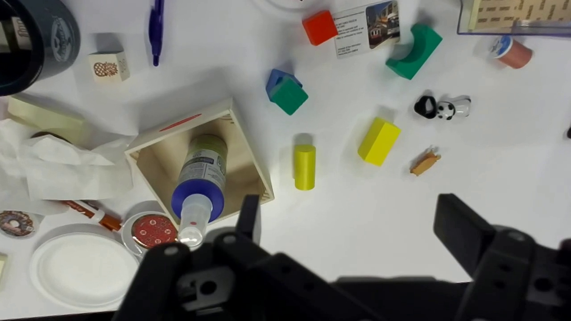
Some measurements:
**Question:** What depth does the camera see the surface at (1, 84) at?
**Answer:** 29.9 centimeters

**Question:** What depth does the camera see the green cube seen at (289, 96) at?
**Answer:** 34.0 centimeters

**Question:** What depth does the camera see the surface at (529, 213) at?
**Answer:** 58.2 centimeters

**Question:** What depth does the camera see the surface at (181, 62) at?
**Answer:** 39.5 centimeters

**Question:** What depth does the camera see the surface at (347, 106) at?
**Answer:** 45.1 centimeters

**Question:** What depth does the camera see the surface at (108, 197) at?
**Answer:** 43.8 centimeters

